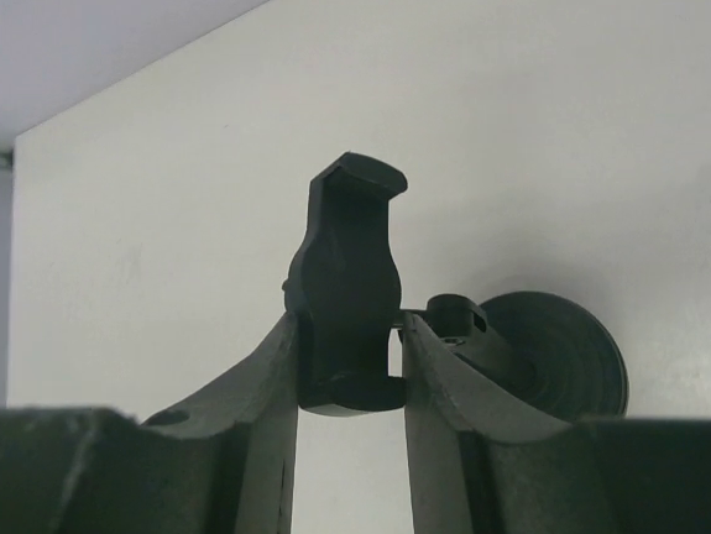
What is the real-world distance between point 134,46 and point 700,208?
1.836 ft

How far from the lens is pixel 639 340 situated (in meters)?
0.293

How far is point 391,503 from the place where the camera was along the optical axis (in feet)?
1.193

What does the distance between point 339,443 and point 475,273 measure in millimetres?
176

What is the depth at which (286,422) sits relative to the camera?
11.0 cm

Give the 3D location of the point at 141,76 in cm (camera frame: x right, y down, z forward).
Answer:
(-25.5, -22.8, 57.4)

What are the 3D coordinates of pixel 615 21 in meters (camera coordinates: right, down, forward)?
(0.174, -0.164, 0.318)

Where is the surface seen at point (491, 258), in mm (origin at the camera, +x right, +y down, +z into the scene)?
(97, -6, 345)

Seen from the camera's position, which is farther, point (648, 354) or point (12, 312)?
point (12, 312)

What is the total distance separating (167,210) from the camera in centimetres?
52.7

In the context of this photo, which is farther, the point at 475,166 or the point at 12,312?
the point at 12,312

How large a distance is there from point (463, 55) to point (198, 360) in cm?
36.8

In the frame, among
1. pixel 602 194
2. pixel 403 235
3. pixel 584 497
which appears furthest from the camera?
pixel 403 235

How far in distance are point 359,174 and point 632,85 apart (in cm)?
25.9

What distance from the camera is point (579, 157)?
1.054 feet

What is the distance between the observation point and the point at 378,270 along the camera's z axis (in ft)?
0.481

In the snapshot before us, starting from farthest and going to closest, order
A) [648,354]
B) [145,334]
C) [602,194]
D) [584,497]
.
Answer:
[145,334]
[602,194]
[648,354]
[584,497]

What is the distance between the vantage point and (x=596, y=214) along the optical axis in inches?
12.31

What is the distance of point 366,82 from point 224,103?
0.553 ft

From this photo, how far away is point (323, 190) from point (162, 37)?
48.7 cm

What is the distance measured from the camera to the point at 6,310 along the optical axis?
73.6 cm

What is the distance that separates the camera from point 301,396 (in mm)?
129

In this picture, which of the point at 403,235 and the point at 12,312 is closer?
the point at 403,235
